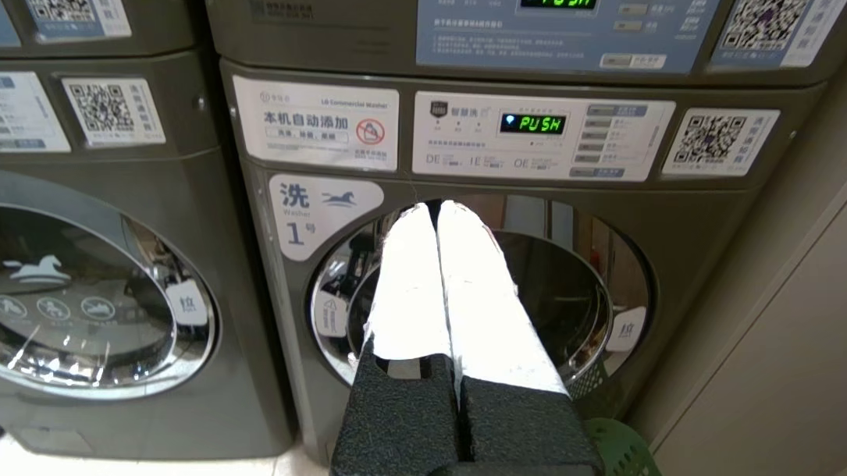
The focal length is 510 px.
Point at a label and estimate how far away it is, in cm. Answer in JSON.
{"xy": [313, 124], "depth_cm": 59.2}
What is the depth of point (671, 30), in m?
0.493
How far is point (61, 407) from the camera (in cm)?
105.5
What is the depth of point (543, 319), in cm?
81.5
